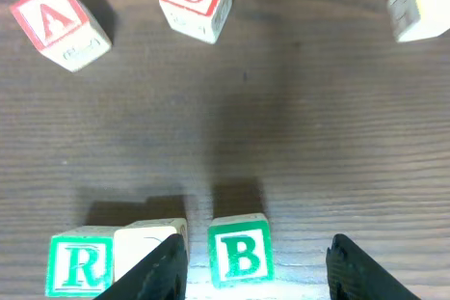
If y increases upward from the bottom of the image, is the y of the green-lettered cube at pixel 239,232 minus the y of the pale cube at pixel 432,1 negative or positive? negative
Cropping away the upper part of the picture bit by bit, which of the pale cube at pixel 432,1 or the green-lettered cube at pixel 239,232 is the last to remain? the green-lettered cube
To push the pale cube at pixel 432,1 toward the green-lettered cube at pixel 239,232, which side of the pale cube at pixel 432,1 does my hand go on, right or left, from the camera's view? right
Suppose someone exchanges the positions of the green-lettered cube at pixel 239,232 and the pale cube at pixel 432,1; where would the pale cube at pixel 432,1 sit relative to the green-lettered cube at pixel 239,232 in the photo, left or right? left
